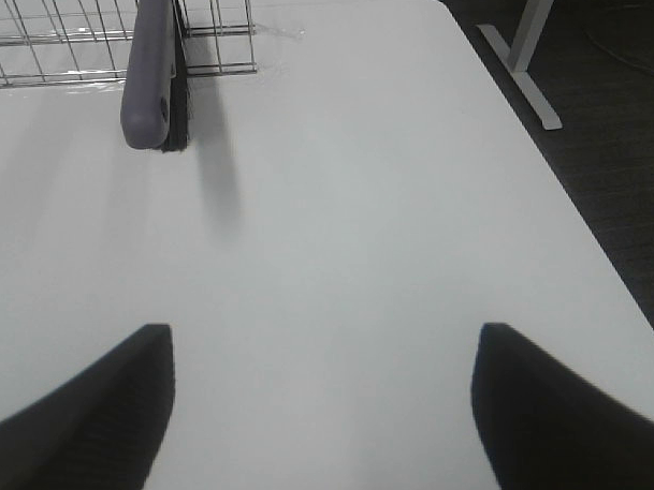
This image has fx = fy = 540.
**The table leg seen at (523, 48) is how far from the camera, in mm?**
approximately 1694 mm

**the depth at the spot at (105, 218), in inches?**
approximately 17.3 in

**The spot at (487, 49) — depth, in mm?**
approximately 1867 mm

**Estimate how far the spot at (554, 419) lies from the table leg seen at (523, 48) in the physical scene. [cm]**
approximately 182.9 cm

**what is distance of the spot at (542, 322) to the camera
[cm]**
approximately 40.0 cm

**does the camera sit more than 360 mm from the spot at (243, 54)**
yes

